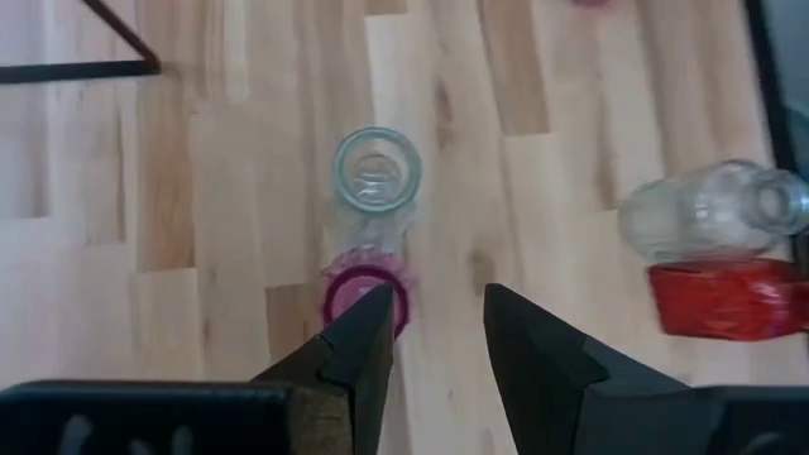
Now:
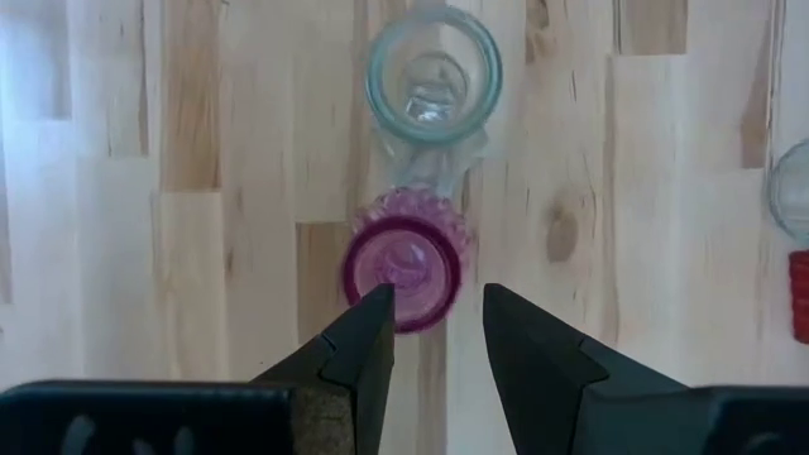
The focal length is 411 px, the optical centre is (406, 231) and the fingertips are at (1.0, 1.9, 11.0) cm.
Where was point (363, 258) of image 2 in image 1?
[340, 300]
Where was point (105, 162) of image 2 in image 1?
[84, 249]
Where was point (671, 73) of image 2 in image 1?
[545, 147]
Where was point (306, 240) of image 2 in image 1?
[273, 301]
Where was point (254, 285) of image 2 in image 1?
[230, 345]
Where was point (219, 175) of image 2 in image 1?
[194, 254]
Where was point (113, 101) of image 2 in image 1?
[91, 196]
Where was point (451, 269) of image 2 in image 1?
[402, 305]
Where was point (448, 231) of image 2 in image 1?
[397, 275]
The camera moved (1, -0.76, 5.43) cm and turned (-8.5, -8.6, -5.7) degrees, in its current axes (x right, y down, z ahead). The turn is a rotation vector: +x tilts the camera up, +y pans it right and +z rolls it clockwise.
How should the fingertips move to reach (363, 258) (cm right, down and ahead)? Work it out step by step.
In image 1: (340, 300)
Lens distortion: small
Without the rotation = (340, 300) rotated by (8.5, 8.6, 5.7) degrees = (399, 234)
Shift in x = 399 - 363 = 36 px
Pixels from centre = 399 - 406 = -7 px
Depth = (focal length · move right - pixels from centre · move ahead) / shift = (411 · 1 - (-7) · 5.43) / 36 = (411 - (-38.01)) / 36 = 449.01 / 36 = 12.5 cm
Right of the camera = (x - centre x) · depth / focal length = (363 - 406) · 12.5 / 411 = -1.3 cm
Down from the camera = (y - centre y) · depth / focal length = (258 - 231) · 12.5 / 411 = 0.8 cm
From the fingertips = (right, down, depth) - fingertips = (-1.3, 0.8, 12.5) - (1.0, 1.9, 11.0) = (-2.3, -1.1, 1.5) cm
If I closed now, would that point be between the fingertips? no
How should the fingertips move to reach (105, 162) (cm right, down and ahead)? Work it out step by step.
In image 1: (84, 249)
Lens distortion: small
Without the rotation = (84, 249) rotated by (8.5, 8.6, 5.7) degrees = (174, 163)
Shift in x = 174 - 105 = 69 px
Pixels from centre = 174 - 406 = -232 px
Depth = (focal length · move right - pixels from centre · move ahead) / shift = (411 · 1 - (-232) · 5.43) / 69 = (411 - (-1259.76)) / 69 = 1670.76 / 69 = 24.2 cm
Right of the camera ≈ -18.0 cm
Down from the camera ≈ -4.1 cm
From the fingertips = (right, down, depth) - fingertips = (-18.0, -4.1, 24.2) - (1.0, 1.9, 11.0) = (-19.0, -6.0, 13.2) cm
If I closed now, would that point be between the fingertips? no
